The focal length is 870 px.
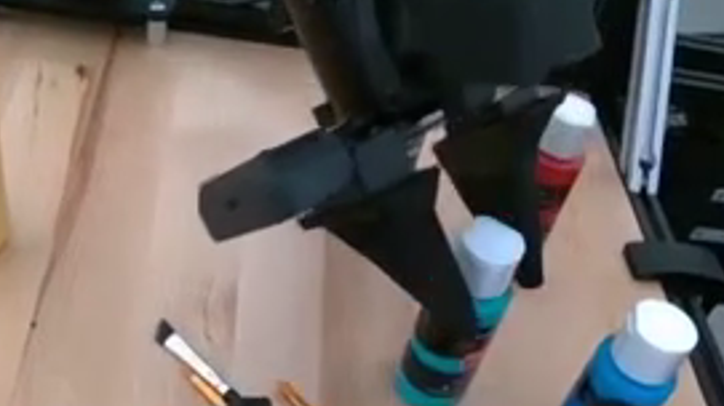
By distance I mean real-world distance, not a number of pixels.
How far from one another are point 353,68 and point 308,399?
15.9cm

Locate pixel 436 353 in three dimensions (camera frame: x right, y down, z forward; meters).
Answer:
(0.032, 0.065, 0.369)

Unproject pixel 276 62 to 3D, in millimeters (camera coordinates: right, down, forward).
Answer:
(-57, -91, 585)

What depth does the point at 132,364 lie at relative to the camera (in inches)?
15.03

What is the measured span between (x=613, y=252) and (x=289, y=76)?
23.4 cm

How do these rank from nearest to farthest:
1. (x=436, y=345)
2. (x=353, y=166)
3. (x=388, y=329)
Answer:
(x=353, y=166) < (x=436, y=345) < (x=388, y=329)

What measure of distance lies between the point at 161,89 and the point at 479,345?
0.276 m

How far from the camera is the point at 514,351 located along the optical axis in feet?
1.431

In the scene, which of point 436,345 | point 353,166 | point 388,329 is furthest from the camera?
point 388,329

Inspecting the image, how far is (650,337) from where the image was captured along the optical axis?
0.320 meters

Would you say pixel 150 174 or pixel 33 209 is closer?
pixel 33 209

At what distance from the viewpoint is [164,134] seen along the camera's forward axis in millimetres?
506

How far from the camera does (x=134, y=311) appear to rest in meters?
0.405

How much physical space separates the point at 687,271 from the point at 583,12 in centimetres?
25.6

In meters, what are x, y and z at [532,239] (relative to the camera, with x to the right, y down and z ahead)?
(0.071, 0.016, 0.361)

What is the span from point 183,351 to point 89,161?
142mm

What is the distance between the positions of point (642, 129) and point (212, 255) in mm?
295

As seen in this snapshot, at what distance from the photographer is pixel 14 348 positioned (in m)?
0.376

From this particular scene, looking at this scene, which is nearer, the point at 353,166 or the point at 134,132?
the point at 353,166

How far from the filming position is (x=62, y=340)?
1.261 ft

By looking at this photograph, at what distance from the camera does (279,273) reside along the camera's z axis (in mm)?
443

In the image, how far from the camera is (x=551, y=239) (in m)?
0.508

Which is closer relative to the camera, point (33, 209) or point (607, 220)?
point (33, 209)
